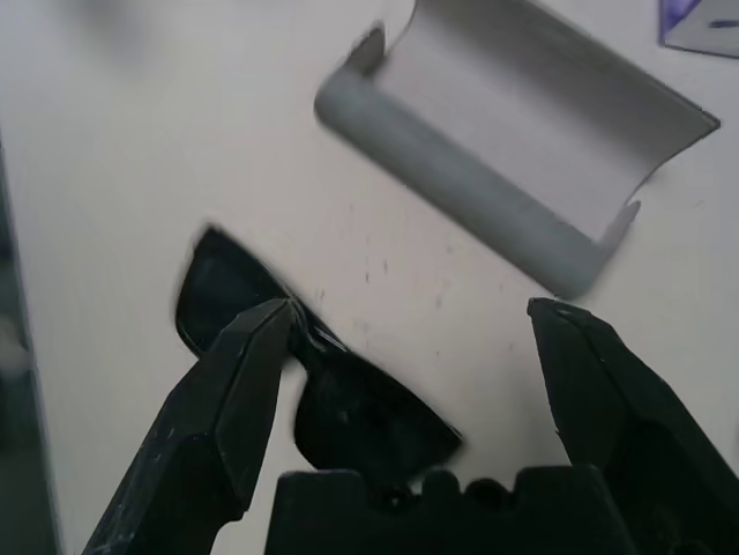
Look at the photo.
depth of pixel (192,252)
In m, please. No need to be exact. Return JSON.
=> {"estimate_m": 0.21}
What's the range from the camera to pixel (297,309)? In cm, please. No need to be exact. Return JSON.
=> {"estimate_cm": 21}
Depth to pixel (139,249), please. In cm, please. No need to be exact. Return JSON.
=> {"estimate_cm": 21}
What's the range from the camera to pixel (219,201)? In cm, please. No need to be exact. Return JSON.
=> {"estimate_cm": 22}
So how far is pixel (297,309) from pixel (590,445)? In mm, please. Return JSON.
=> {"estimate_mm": 141}
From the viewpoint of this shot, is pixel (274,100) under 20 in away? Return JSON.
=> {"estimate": true}
